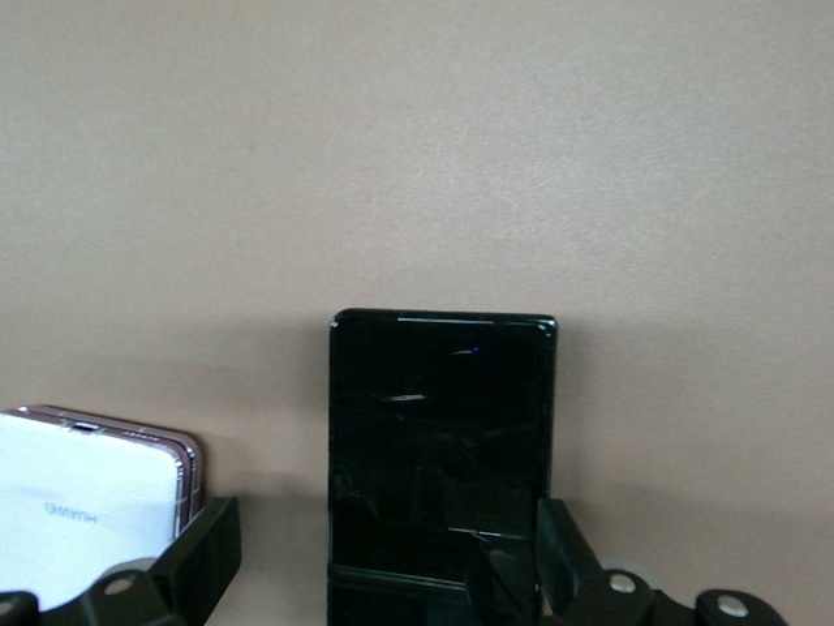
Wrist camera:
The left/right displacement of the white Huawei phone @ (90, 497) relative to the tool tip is 101 mm left.
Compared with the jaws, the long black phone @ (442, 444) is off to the right.
